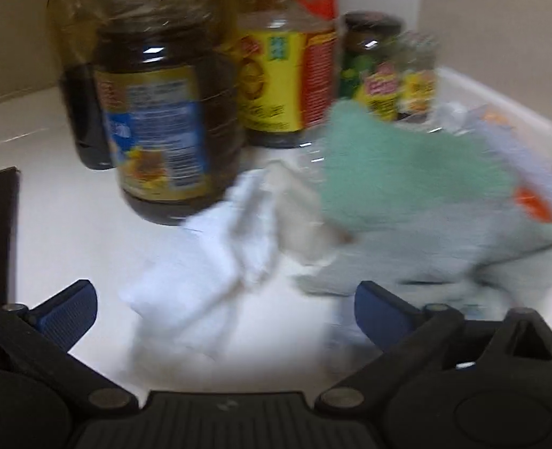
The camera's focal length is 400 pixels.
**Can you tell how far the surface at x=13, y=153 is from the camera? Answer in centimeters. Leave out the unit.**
38.8

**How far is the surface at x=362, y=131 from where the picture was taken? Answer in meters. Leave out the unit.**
0.223

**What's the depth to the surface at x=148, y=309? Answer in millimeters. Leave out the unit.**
195

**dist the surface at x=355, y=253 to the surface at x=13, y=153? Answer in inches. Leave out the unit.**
15.9

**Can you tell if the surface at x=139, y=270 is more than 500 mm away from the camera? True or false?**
False

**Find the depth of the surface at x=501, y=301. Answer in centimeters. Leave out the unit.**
20.5

